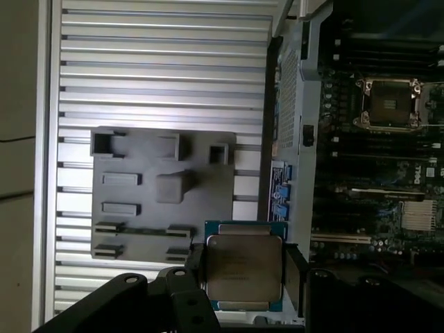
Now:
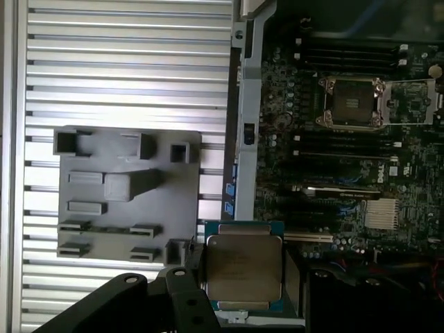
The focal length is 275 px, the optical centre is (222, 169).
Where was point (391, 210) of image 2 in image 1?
[428, 211]
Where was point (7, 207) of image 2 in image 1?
[40, 208]
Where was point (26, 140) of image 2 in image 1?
[58, 141]
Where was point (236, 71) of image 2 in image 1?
[273, 72]
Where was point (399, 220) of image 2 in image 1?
[437, 221]
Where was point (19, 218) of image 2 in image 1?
[52, 220]
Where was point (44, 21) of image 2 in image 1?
[77, 22]
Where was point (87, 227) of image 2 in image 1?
[122, 229]
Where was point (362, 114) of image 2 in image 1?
[399, 115]
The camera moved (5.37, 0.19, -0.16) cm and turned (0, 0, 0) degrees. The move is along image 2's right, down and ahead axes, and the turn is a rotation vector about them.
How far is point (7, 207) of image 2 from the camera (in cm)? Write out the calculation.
Same point in image 1: (40, 208)
Lens distortion: small
Corrected for the turn = (40, 208) rotated by (0, 0, 0) degrees = (40, 208)
Parallax in x = 40 - 7 = 33 px
Pixels from centre = 40 - 222 = -182 px
Depth = (focal length * move right - pixels from centre * move ahead) / parallax = (275 * 5.37 - (-182) * (-0.16)) / 33 = (1476.75 - 29.12) / 33 = 1447.63 / 33 = 43.9 cm
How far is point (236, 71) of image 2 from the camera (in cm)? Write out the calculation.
Same point in image 1: (273, 72)
Lens distortion: small
Corrected for the turn = (273, 72) rotated by (0, 0, 0) degrees = (273, 72)
Parallax in x = 273 - 236 = 37 px
Pixels from centre = 273 - 222 = 51 px
Depth = (focal length * move right - pixels from centre * move ahead) / parallax = (275 * 5.37 - 51 * (-0.16)) / 37 = (1476.75 - (-8.16)) / 37 = 1484.91 / 37 = 40.1 cm
